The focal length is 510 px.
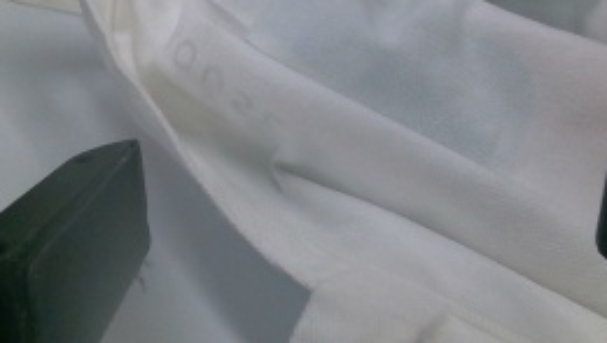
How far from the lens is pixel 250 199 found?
0.14 m

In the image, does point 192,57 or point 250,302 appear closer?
point 192,57

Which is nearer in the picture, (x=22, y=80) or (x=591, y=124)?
(x=591, y=124)

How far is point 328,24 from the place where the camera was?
14.9 centimetres

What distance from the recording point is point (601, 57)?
0.15 meters

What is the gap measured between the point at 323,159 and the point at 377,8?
0.06 metres

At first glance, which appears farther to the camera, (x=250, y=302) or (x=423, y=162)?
(x=250, y=302)

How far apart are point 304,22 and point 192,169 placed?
0.190 ft

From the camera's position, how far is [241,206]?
127mm

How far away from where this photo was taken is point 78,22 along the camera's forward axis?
0.868ft

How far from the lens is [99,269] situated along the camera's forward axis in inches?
3.12

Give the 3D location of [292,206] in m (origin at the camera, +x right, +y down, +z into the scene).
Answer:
(-0.003, 0.010, 0.155)

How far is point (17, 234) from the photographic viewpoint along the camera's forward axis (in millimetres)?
66

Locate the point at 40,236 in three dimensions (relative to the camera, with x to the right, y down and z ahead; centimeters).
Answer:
(-3.3, 0.8, 6.6)

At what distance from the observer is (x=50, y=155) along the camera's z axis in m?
0.22

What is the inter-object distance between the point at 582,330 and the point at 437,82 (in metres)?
0.08

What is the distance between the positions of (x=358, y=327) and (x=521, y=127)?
9.2cm

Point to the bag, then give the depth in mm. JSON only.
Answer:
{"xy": [437, 117], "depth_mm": 151}
